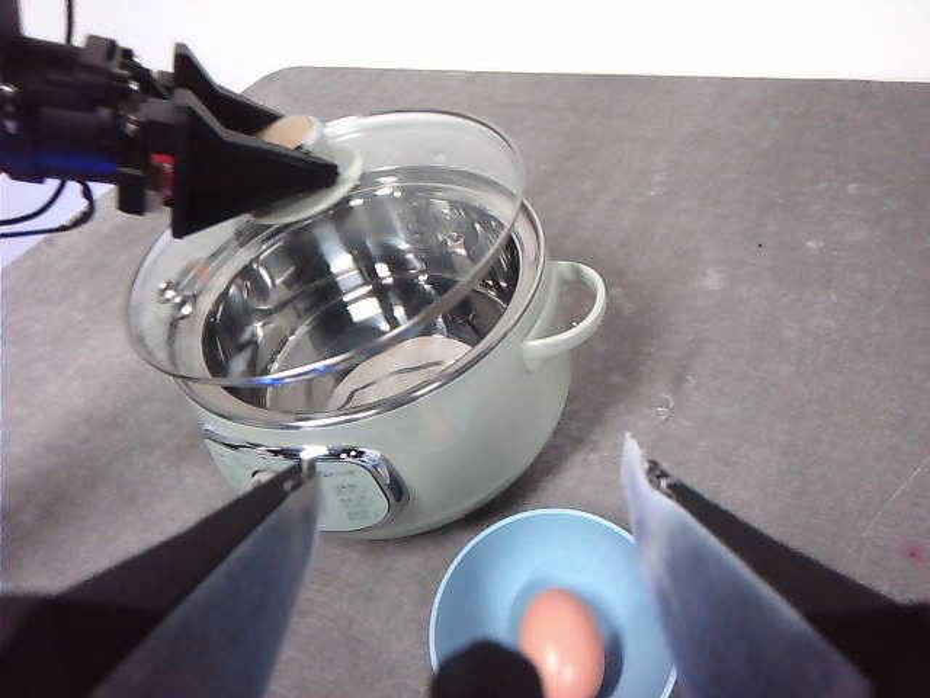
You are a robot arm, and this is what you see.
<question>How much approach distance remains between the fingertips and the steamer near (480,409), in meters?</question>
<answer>About 0.20 m along the axis.</answer>
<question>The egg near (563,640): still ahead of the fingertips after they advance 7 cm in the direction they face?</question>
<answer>yes</answer>
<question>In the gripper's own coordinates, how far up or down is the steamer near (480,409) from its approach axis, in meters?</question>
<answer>The TCP, moving up or down in the gripper frame to center on the steamer near (480,409), needs to go 0.09 m down.</answer>
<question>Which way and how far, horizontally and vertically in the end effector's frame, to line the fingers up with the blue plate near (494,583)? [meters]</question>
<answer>Go 0.01 m to the right and 0.18 m down.</answer>
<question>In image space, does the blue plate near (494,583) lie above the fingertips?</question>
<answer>No.</answer>
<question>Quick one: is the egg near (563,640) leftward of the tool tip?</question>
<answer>no</answer>
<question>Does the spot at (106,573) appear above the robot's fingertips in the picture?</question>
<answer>No.</answer>
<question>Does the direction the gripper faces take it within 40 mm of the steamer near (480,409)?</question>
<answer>no</answer>
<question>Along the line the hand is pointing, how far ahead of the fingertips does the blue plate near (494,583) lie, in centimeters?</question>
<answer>Close to 17 cm.</answer>
